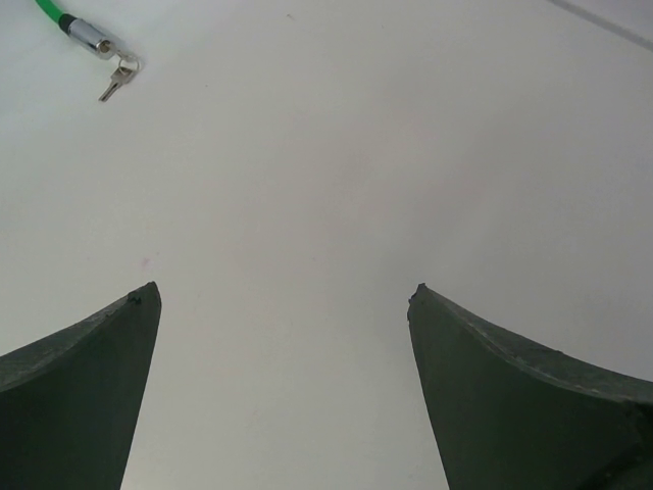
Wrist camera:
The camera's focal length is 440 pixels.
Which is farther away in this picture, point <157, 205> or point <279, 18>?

Point <279, 18>.

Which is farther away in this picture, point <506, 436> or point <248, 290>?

Point <248, 290>.

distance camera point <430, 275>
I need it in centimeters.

33.3 cm.

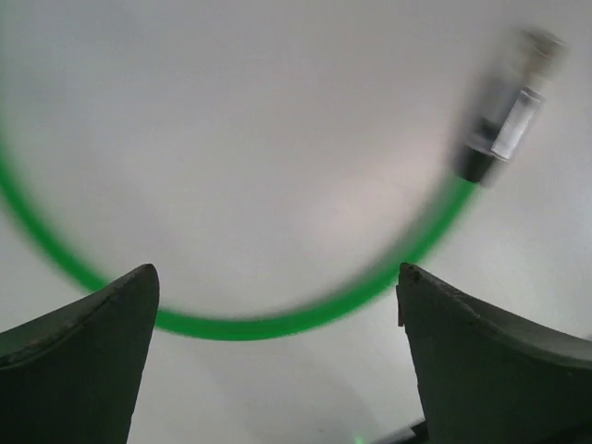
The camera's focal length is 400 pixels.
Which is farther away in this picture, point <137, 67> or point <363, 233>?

Point <363, 233>.

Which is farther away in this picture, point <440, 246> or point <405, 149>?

Point <440, 246>.

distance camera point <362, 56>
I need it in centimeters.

22.0 cm.

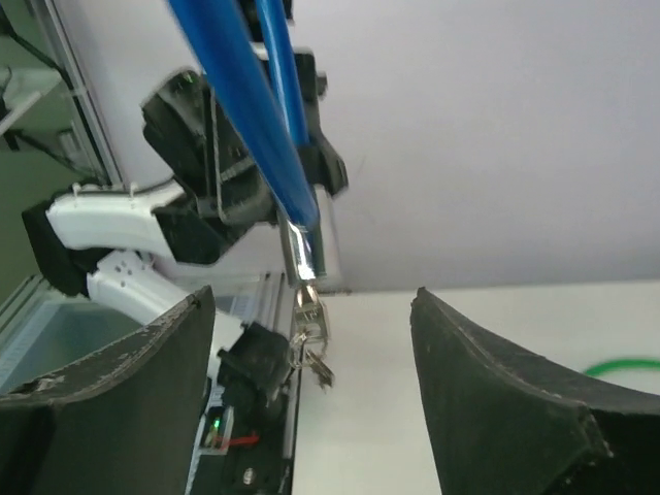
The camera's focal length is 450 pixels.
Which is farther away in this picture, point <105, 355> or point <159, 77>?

Point <159, 77>.

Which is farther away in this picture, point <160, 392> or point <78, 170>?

Point <78, 170>.

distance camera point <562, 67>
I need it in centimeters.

62.3 cm.

